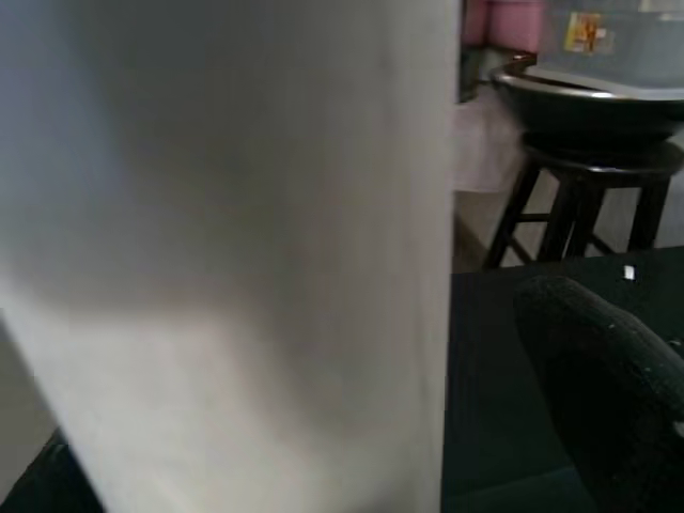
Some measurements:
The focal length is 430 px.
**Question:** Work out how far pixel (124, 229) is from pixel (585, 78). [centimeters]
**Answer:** ~82.3 centimeters

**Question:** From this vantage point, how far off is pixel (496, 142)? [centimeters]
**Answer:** ~92.5 centimeters

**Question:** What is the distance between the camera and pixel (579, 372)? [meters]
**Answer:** ~0.074 meters

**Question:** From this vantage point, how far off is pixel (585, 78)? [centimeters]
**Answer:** ~69.9 centimeters

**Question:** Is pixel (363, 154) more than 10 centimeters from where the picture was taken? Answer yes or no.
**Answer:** no

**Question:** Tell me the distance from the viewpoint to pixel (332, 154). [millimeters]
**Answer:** ~48 millimeters

